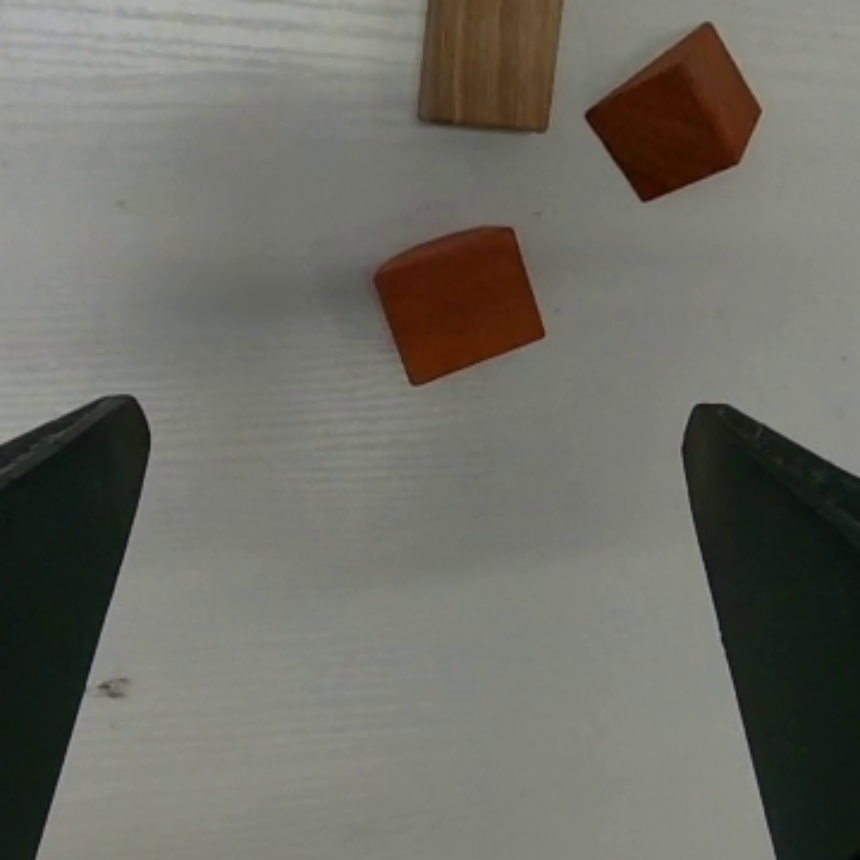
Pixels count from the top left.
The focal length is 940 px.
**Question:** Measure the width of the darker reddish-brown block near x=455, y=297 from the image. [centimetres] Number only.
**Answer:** 3.5

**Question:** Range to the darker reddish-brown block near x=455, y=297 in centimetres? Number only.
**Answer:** 22.4

